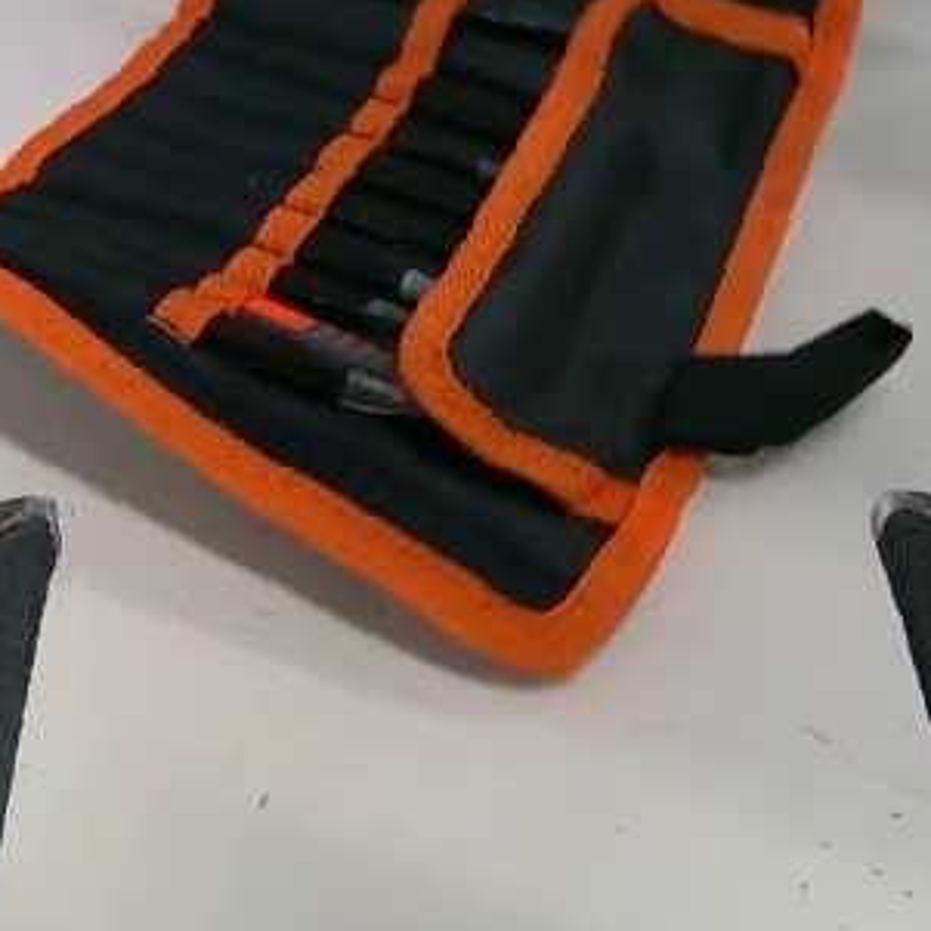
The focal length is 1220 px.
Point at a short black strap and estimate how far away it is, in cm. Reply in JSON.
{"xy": [787, 375], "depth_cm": 22.4}
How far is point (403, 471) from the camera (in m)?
0.210
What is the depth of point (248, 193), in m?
0.263
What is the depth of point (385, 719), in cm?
17.8
